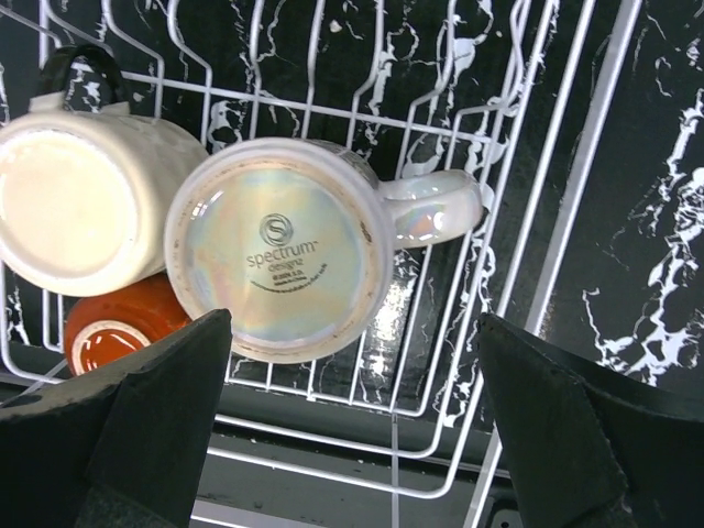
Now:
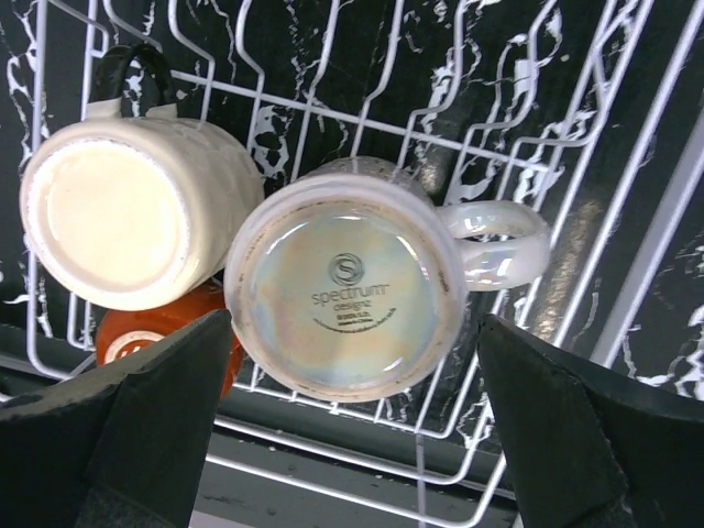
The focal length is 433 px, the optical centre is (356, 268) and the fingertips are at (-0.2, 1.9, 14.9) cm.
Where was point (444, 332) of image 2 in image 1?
[373, 283]
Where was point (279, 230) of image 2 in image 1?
[207, 195]
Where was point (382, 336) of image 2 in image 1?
[316, 292]
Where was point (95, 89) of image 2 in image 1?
[40, 86]
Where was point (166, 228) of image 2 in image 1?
[114, 212]
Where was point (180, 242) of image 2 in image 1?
[128, 225]
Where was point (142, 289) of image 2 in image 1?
[94, 274]
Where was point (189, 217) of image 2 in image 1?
[135, 200]
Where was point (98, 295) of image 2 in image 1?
[52, 282]
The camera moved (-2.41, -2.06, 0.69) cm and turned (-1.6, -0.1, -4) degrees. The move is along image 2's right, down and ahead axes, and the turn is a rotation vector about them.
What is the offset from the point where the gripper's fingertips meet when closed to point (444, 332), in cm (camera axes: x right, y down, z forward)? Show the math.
In image 1: (373, 283)
Lens distortion: small
Without the rotation = (373, 283) rotated by (1.6, 0.1, 4) degrees = (373, 272)
Shift in x = 373 − 444 = -71 px
Pixels from centre = 373 − 356 = 17 px
Depth = (focal length × move right − pixels from centre × move ahead) / shift = (433 × (-2.41) − 17 × 0.69) / (-71) = (-1043.53 − 11.73) / (-71) = -1055.26 / (-71) = 14.9 cm
Right of the camera = (x − centre x) × depth / focal length = (444 − 356) × 14.9 / 433 = 3.0 cm
Down from the camera = (y − centre y) × depth / focal length = (332 − 268) × 14.9 / 433 = 2.2 cm
From the fingertips = (right, down, depth) − fingertips = (3.0, 2.2, 14.9) − (-0.2, 1.9, 14.9) = (3.2, 0.3, 0.0) cm
Would the fingertips close on that exact spot? maybe
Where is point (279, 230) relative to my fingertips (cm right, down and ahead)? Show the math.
In image 1: (207, 195)
Lens distortion: small
Without the rotation = (207, 195) rotated by (1.6, 0.1, 4) degrees = (213, 172)
Shift in x = 213 − 279 = -66 px
Pixels from centre = 213 − 356 = -143 px
Depth = (focal length × move right − pixels from centre × move ahead) / shift = (433 × (-2.41) − (-143) × 0.69) / (-66) = (-1043.53 − (-98.67)) / (-66) = -944.86 / (-66) = 14.3 cm
Right of the camera = (x − centre x) × depth / focal length = (279 − 356) × 14.3 / 433 = -2.5 cm
Down from the camera = (y − centre y) × depth / focal length = (230 − 268) × 14.3 / 433 = -1.3 cm
From the fingertips = (right, down, depth) − fingertips = (-2.5, -1.3, 14.3) − (-0.2, 1.9, 14.9) = (-2.3, -3.2, -0.6) cm
Would the fingertips close on that exact spot? no
